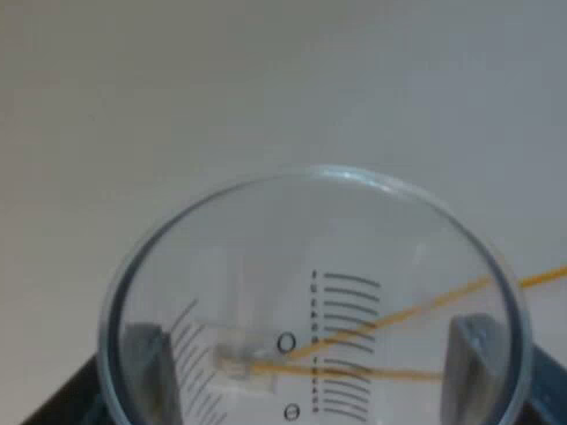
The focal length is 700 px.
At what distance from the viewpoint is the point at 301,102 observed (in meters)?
0.609

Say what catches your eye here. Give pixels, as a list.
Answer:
- clear measuring glass (310,315)

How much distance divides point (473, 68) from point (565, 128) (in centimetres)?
9.4

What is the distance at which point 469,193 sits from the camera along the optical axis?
0.620 m

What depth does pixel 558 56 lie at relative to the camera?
60.6 cm

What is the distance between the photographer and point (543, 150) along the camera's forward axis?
61.0 centimetres

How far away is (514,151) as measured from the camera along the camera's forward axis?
0.613 meters

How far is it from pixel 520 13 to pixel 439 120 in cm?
11.3

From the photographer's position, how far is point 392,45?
606 millimetres

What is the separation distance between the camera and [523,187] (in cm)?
61.3

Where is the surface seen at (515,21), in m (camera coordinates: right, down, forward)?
(0.199, -0.165, 0.606)

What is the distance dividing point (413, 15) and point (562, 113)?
0.506 feet

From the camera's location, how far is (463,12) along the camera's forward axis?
0.605m

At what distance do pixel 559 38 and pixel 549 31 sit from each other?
0.011 meters

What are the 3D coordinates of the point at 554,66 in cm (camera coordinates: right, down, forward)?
(23.3, -12.6, 60.7)
